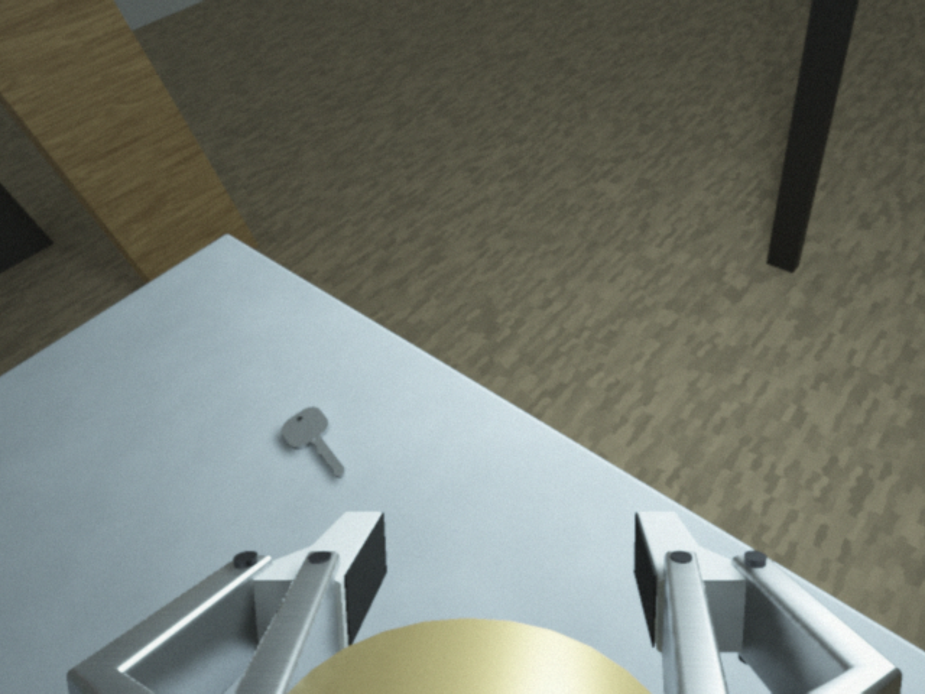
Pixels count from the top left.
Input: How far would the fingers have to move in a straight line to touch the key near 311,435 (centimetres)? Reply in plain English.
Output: The key near 311,435 is located 23.2 centimeters from the end effector's fingertips.
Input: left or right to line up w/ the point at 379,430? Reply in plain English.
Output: In this image, the point at 379,430 sits on the gripper's left.
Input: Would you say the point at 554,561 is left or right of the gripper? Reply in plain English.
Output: With the gripper as reference, the point at 554,561 sits to the right.
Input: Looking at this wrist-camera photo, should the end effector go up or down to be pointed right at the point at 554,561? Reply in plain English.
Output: In the gripper's camera frame, the direction toward the point at 554,561 is down.
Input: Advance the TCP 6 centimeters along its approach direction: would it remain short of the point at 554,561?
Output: yes
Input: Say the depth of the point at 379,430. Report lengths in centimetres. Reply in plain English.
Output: The distance from the camera to the point at 379,430 is 35.2 centimeters.
